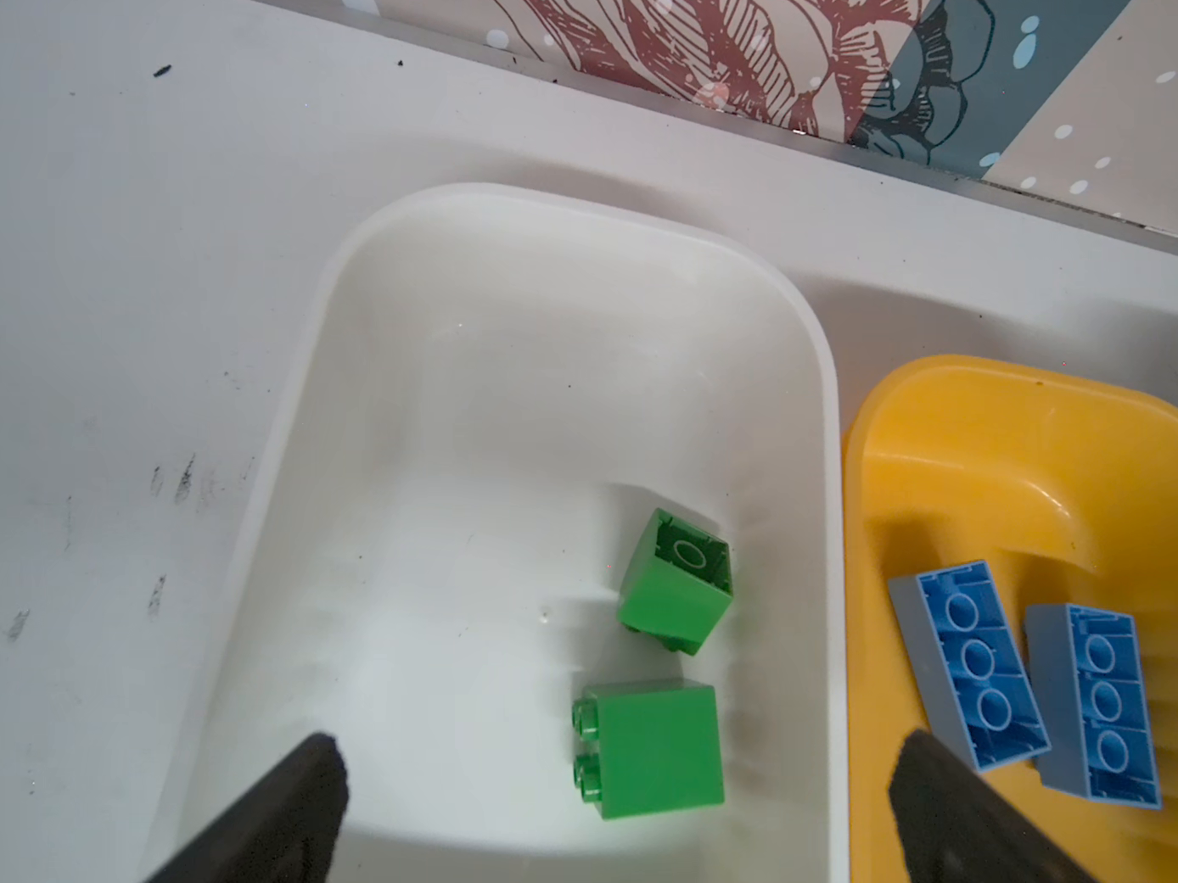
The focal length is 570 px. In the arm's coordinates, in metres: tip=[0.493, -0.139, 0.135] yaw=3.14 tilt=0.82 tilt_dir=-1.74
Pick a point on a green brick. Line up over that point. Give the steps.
Green brick: at (648, 728)
Going straight down, the gripper lands at: (548, 703)
Gap right in the picture: about 0.028 m
Gap up in the picture: about -0.004 m
Picture right, in the arm's axes = (cos(yaw), sin(yaw)) = (cos(3.14), sin(3.14)) = (-1.000, 0.002)
Picture up, in the arm's axes = (-sin(yaw), cos(yaw)) = (-0.002, -1.000)
Move = gap right * picture right + gap up * picture up = 0.028 * (-1.000, 0.002) + (-0.004) * (-0.002, -1.000) = (-0.028, 0.004) m
Goal = tip + move = (0.493, -0.139) + (-0.028, 0.004) = (0.465, -0.135) m
Length of the move = sqrt((-0.028)^2 + 0.004^2) = 0.028 m
Lined up before moving (within 0.02 m)? 0.028 >= 0.02, so no
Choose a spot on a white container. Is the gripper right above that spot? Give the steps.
White container: at (563, 367)
Going straight down, the gripper lands at: (548, 703)
Gap right in the picture: about 0.002 m
Gap up in the picture: about 0.121 m
Picture right, in the arm's axes = (cos(yaw), sin(yaw)) = (cos(3.14), sin(3.14)) = (-1.000, 0.002)
Picture up, in the arm's axes = (-sin(yaw), cos(yaw)) = (-0.002, -1.000)
Move = gap right * picture right + gap up * picture up = 0.002 * (-1.000, 0.002) + 0.121 * (-0.002, -1.000) = (-0.002, -0.121) m
Goal = tip + move = (0.493, -0.139) + (-0.002, -0.121) = (0.491, -0.260) m
Length of the move = sqrt((-0.002)^2 + (-0.121)^2) = 0.121 m
Lined up (within 0.02 m)? 0.121 >= 0.02, so no
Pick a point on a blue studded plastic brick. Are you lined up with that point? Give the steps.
Blue studded plastic brick: at (983, 713)
Going straight down, the gripper lands at: (548, 703)
Gap right in the picture: about 0.160 m
Gap up in the picture: about -0.005 m
Picture right, in the arm's axes = (cos(yaw), sin(yaw)) = (cos(3.14), sin(3.14)) = (-1.000, 0.002)
Picture up, in the arm's axes = (-sin(yaw), cos(yaw)) = (-0.002, -1.000)
Move = gap right * picture right + gap up * picture up = 0.160 * (-1.000, 0.002) + (-0.005) * (-0.002, -1.000) = (-0.160, 0.005) m
Goal = tip + move = (0.493, -0.139) + (-0.160, 0.005) = (0.333, -0.134) m
Length of the move = sqrt((-0.160)^2 + 0.005^2) = 0.160 m
Lined up (within 0.02 m)? 0.160 >= 0.02, so no
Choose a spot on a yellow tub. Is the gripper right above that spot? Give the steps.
Yellow tub: at (1028, 470)
Going straight down, the gripper lands at: (548, 703)
Gap right in the picture: about 0.205 m
Gap up in the picture: about 0.084 m
Picture right, in the arm's axes = (cos(yaw), sin(yaw)) = (cos(3.14), sin(3.14)) = (-1.000, 0.002)
Picture up, in the arm's axes = (-sin(yaw), cos(yaw)) = (-0.002, -1.000)
Move = gap right * picture right + gap up * picture up = 0.205 * (-1.000, 0.002) + 0.084 * (-0.002, -1.000) = (-0.205, -0.084) m
Goal = tip + move = (0.493, -0.139) + (-0.205, -0.084) = (0.288, -0.223) m
Length of the move = sqrt((-0.205)^2 + (-0.084)^2) = 0.222 m
Lined up (within 0.02 m)? 0.222 >= 0.02, so no
